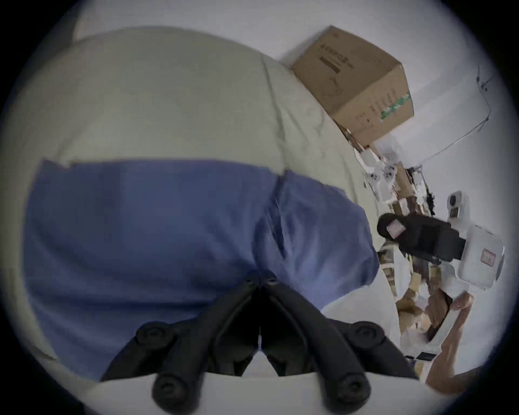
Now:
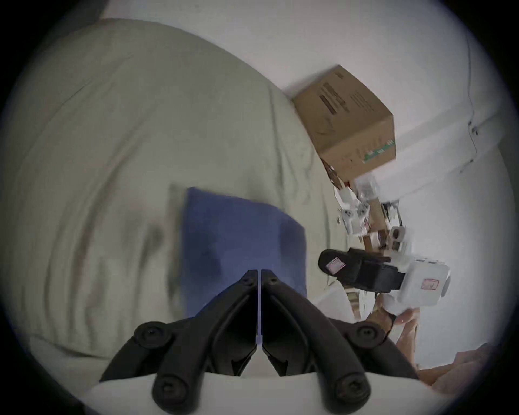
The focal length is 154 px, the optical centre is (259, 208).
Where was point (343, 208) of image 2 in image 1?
[368, 171]
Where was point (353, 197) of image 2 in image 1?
[376, 159]
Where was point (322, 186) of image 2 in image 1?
[340, 146]
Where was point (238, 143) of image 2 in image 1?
[218, 97]
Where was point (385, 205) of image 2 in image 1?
[409, 171]
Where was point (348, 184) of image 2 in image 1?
[368, 147]
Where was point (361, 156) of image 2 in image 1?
[377, 114]
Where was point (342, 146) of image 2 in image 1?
[354, 104]
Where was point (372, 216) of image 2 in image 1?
[398, 182]
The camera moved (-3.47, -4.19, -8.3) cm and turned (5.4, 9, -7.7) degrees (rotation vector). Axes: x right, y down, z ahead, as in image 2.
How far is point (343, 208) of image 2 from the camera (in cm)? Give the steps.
Same point in image 1: (368, 171)
Lens distortion: too large to triangulate
Depth by eye ≈ 73.2 cm
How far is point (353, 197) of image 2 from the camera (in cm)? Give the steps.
Same point in image 1: (376, 159)
Lens distortion: too large to triangulate
Depth by eye ≈ 78.7 cm
